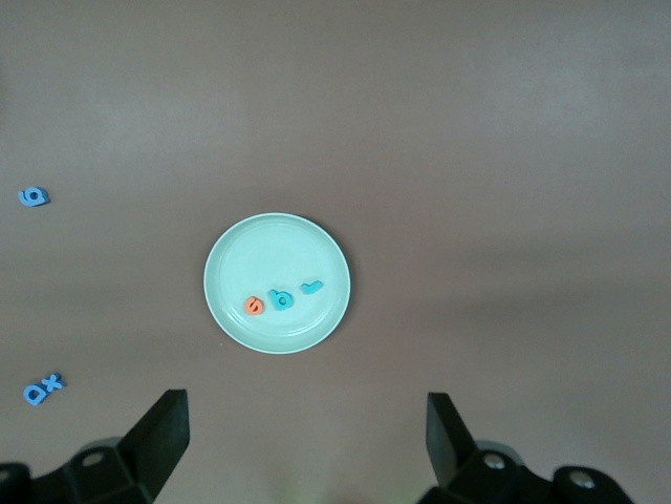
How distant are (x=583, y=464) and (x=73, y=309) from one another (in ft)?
2.664

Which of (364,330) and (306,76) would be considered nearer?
(306,76)

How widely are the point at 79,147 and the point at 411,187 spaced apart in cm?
44.9

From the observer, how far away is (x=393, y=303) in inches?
22.82

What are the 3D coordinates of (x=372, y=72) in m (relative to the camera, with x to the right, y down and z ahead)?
(0.044, -0.230, 0.515)

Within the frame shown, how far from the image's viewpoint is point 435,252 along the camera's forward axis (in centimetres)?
56.3

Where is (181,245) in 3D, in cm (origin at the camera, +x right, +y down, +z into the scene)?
(-21.8, -1.2, 56.6)

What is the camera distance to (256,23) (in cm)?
50.4

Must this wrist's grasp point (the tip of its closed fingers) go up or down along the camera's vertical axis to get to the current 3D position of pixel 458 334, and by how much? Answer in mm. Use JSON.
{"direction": "down", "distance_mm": 57}

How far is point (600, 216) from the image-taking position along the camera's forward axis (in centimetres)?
55.0

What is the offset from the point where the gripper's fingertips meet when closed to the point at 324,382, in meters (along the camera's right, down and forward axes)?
(-0.010, 0.133, 0.443)

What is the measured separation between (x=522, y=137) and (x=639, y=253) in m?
0.236

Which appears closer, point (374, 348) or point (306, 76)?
point (306, 76)

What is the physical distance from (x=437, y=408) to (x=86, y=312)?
0.608 metres

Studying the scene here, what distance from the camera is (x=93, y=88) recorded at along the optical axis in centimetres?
52.3

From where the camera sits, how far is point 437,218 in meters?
0.553

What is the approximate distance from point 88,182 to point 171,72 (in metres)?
0.187

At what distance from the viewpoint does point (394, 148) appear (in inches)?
21.04

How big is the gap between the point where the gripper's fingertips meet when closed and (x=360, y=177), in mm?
414

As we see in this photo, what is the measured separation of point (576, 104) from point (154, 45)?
0.546m

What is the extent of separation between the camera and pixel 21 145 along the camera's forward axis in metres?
0.540

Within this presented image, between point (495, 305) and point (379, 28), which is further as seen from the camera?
point (495, 305)

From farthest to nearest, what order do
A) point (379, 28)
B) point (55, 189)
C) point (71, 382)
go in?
point (71, 382) > point (55, 189) > point (379, 28)

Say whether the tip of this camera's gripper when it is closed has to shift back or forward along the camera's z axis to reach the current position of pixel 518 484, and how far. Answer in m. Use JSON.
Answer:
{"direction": "back", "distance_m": 0.066}

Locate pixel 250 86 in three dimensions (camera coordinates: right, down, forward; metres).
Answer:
(-0.114, -0.215, 0.521)

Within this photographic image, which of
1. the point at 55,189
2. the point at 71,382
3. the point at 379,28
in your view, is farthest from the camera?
the point at 71,382

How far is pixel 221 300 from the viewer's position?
0.570 metres
